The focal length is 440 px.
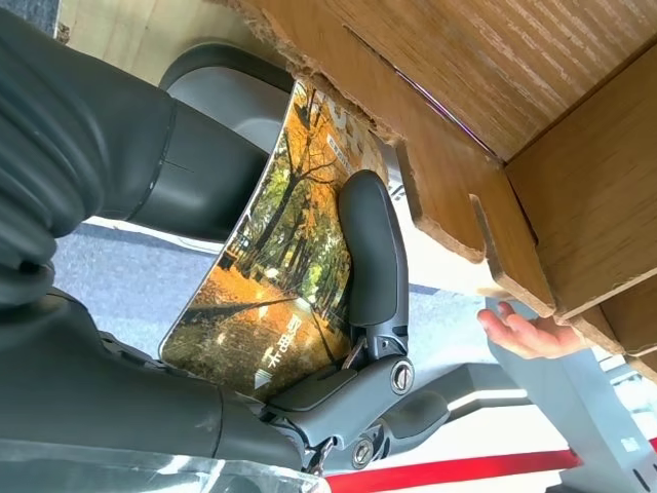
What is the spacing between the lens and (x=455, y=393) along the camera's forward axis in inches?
105.13

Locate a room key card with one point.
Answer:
(271, 267)

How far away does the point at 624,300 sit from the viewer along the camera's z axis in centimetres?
10.8

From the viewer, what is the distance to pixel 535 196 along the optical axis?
0.119 m

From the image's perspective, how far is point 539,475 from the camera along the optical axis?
900 millimetres

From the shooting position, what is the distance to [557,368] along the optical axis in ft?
3.186
